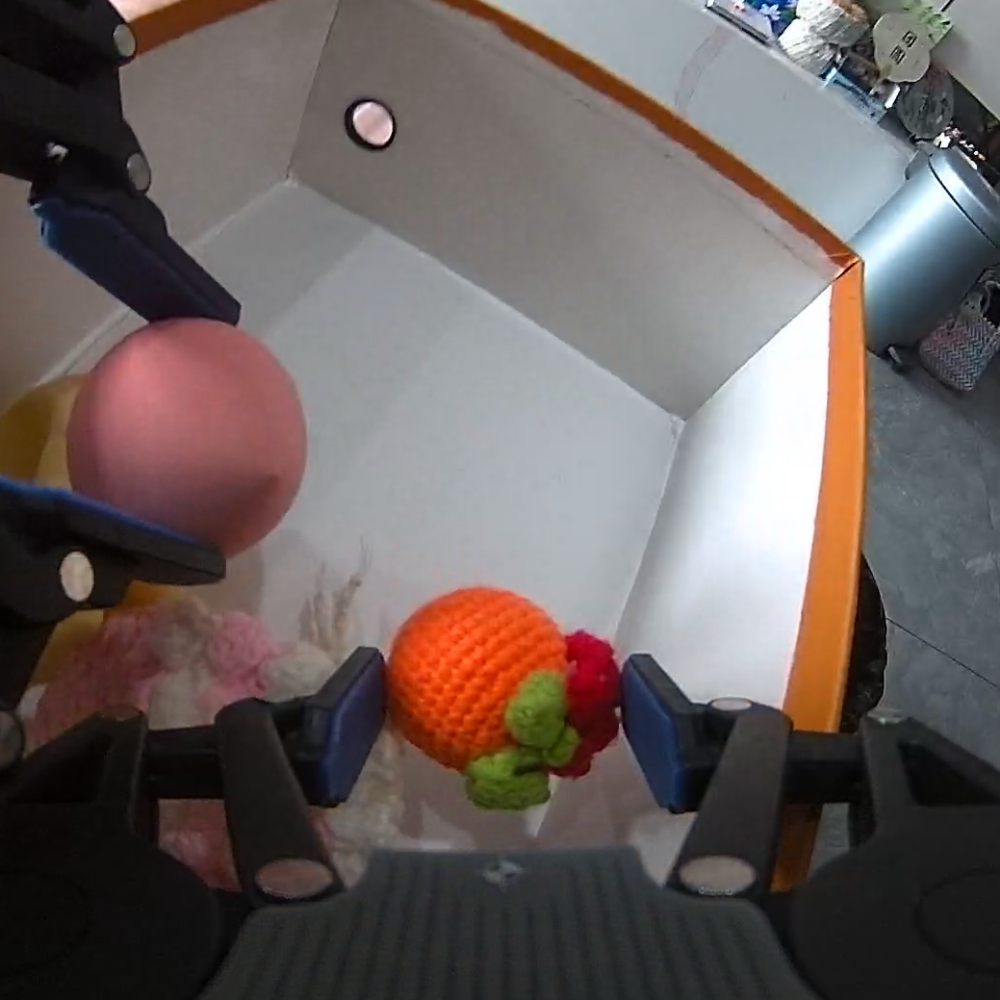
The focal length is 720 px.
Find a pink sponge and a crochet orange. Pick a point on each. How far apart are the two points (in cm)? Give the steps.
Pink sponge: at (184, 435), depth ~ 13.8 cm
Crochet orange: at (462, 656), depth ~ 12.6 cm
Difference in the image plane ~ 7.2 cm
Depth difference = 13.8 - 12.6 = 1.2 cm
Straight-line distance = sqrt(difference in the image plane**2 + depth difference**2) = sqrt(7.2**2 + 1.2**2) = 7.3 cm
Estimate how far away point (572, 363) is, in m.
0.294
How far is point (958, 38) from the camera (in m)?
1.089
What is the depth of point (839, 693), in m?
0.119
